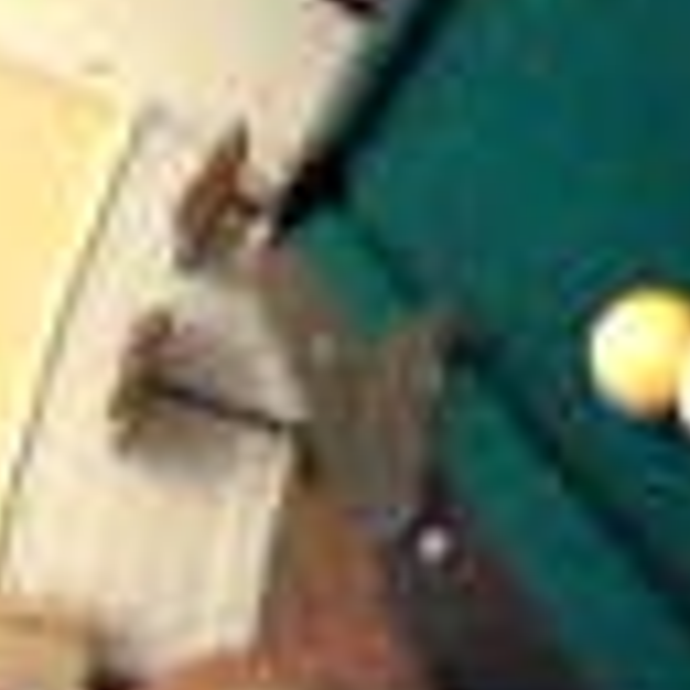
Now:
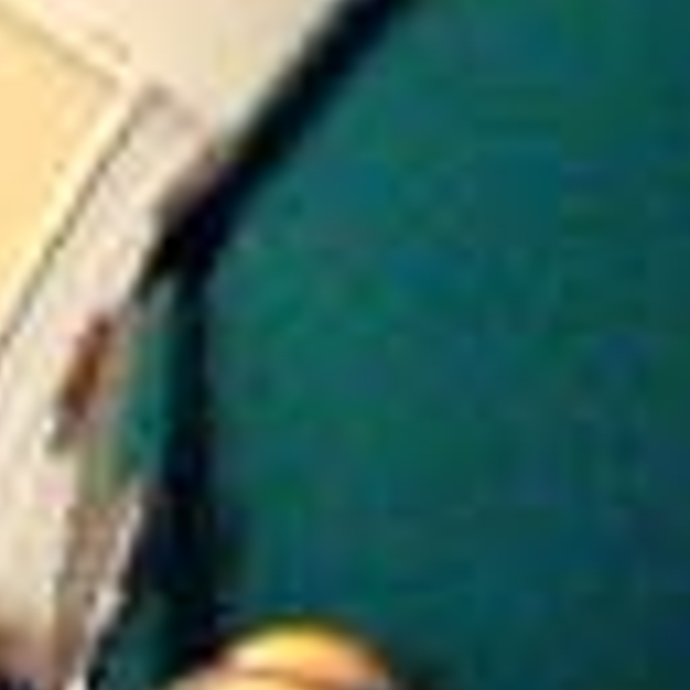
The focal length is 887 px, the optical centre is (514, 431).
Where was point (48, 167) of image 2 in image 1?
[64, 190]
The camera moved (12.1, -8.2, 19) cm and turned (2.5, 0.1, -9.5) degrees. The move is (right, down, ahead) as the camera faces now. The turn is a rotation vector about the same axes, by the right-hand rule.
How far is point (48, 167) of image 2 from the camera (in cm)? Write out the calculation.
Match in image 1: (64, 190)
Lens distortion: too large to triangulate
Depth by eye ≈ 259.0 cm
